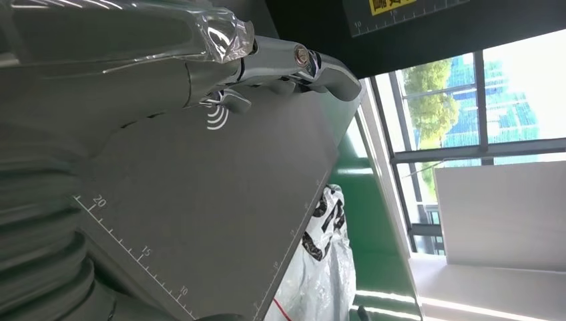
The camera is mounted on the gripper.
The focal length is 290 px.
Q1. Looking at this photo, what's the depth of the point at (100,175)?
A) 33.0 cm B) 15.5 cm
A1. B

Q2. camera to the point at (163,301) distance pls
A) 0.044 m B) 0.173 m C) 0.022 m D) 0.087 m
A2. B

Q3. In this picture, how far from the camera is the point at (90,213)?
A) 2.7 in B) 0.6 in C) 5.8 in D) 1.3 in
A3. C

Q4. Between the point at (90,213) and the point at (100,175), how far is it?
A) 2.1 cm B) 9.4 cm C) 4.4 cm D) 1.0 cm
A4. A

